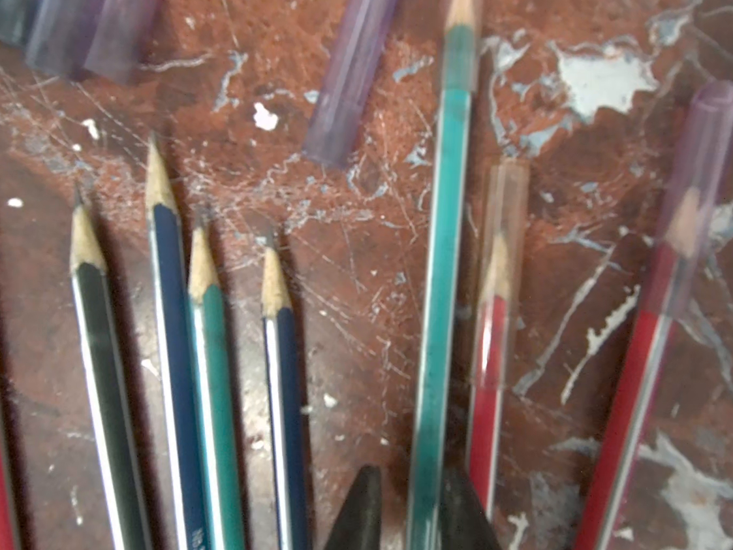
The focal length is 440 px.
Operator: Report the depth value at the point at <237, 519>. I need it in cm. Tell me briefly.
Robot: 11.3 centimetres from the camera.
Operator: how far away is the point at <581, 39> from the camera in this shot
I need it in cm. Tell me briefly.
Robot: The point at <581, 39> sits about 9.2 centimetres away.
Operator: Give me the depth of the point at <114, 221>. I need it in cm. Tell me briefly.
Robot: I'd estimate 11.2 centimetres.
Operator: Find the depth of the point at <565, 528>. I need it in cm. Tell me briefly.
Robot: The point at <565, 528> sits about 10.6 centimetres away.
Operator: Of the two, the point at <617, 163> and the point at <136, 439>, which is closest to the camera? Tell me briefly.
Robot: It looks like the point at <617, 163> is nearer.
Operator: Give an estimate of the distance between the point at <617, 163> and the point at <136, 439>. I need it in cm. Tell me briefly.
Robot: Best guess: 13.1 centimetres.
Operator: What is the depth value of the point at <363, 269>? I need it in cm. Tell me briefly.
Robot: Around 10.5 centimetres.
